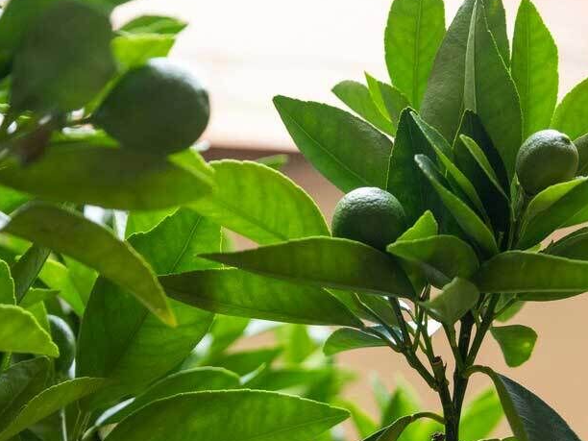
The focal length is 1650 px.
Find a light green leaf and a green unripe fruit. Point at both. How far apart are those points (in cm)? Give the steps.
Light green leaf: at (206, 433), depth ≈ 51.3 cm
Green unripe fruit: at (155, 109), depth ≈ 41.6 cm
Gap across the image ≈ 9.5 cm
Depth gap = 51.3 − 41.6 = 9.7 cm
Straight-line distance = √(gap across the image² + depth gap²) = √(9.5² + 9.7²) = 13.6 cm
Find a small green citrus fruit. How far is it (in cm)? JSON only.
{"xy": [370, 217], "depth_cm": 46.5}
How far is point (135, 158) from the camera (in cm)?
42.1
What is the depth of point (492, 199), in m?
0.48
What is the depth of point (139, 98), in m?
0.42
